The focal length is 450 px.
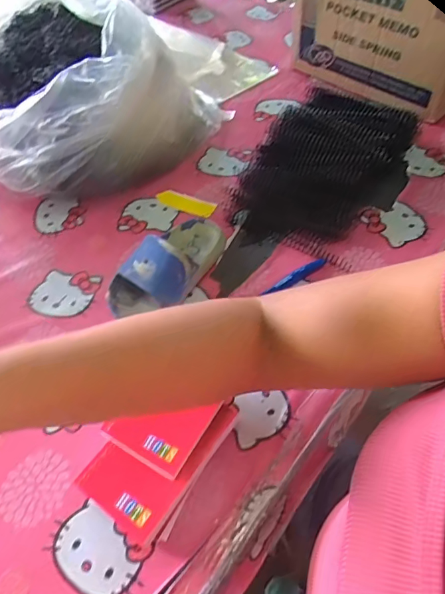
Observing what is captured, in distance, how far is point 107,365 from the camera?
0.240 metres

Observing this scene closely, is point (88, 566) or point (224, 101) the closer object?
point (88, 566)

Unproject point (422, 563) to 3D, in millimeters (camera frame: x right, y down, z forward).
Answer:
(95, 127, 216)

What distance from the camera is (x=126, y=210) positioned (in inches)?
25.48

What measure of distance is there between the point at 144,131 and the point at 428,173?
16.29 inches

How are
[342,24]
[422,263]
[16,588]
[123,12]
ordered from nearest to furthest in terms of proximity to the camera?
[422,263] → [16,588] → [123,12] → [342,24]

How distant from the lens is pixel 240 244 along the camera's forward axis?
23.73 inches

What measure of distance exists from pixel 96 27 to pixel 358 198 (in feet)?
1.311

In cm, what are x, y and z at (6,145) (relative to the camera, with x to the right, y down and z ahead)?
(-28.3, -19.7, 59.2)

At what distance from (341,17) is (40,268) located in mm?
589

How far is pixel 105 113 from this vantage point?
1.892 ft

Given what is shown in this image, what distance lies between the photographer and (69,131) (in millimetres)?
570

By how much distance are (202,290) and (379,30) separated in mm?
476

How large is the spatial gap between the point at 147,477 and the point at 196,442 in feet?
0.159

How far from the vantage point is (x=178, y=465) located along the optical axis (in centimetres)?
38.3

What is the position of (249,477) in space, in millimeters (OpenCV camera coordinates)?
(25, 166, 416)

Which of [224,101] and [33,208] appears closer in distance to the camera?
[33,208]

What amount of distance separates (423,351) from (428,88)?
0.585 metres

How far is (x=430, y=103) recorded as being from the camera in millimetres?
691

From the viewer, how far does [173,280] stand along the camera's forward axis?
49.9cm

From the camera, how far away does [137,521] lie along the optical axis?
0.362 meters

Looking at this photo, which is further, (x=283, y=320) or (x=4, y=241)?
(x=4, y=241)

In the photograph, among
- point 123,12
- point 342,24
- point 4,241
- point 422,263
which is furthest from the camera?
point 342,24
